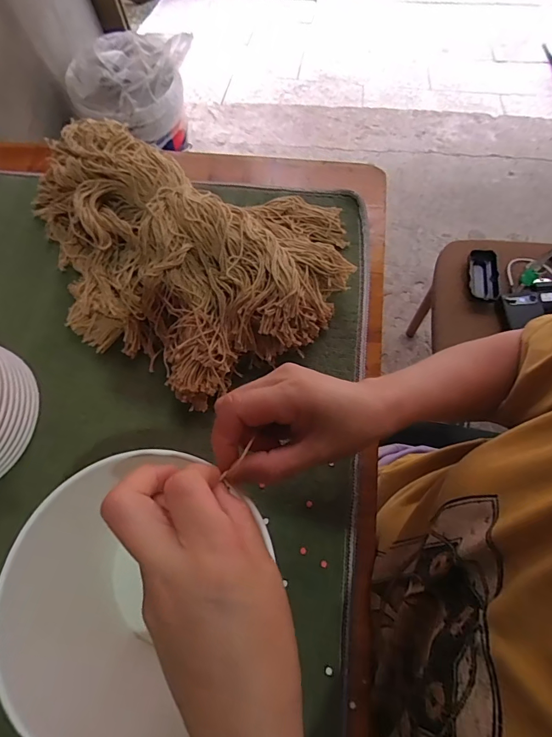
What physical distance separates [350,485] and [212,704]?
0.234 metres

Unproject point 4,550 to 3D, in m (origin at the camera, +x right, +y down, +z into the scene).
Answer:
(-0.258, 0.172, 0.376)

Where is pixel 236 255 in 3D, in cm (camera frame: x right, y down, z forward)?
(-3.8, -10.9, 38.3)

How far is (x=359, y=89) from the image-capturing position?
1.658 m

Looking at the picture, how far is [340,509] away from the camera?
0.370m

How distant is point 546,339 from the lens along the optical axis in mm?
327

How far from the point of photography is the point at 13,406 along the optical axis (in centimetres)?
37.1

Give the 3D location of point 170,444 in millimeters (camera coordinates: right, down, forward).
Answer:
(-107, 78, 405)

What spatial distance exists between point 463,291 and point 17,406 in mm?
733

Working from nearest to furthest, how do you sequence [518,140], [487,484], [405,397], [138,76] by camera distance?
[487,484], [405,397], [138,76], [518,140]

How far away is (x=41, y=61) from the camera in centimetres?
104.1

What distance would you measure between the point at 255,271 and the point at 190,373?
4.64 inches

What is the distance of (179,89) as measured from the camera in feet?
3.564

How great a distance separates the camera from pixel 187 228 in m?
0.378

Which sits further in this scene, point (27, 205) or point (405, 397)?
point (27, 205)

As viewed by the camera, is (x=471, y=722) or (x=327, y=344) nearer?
(x=471, y=722)

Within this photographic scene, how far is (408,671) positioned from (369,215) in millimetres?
459

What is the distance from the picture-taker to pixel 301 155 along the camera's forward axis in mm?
1444

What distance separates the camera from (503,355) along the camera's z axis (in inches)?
14.04

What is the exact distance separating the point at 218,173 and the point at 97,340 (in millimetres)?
267

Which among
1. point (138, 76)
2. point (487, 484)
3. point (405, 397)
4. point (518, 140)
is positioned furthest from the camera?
point (518, 140)

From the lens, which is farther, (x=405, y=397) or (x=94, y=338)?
(x=94, y=338)

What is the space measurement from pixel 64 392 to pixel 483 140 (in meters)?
1.616
